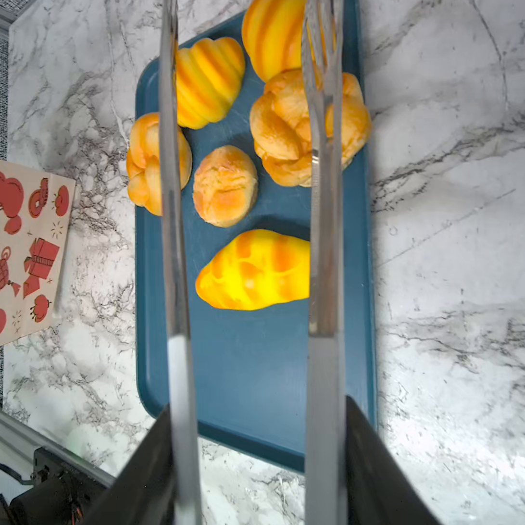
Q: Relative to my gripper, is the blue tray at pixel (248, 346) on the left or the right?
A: left
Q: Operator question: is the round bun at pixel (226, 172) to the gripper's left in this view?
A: yes
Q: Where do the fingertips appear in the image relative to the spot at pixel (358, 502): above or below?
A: above
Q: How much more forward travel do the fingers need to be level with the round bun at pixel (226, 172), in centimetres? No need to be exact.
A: approximately 21cm
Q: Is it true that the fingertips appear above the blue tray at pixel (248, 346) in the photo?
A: no
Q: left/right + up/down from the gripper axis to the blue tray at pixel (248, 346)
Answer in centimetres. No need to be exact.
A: left 1cm; down 13cm
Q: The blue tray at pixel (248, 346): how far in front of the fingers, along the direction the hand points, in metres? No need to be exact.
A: approximately 0.16m
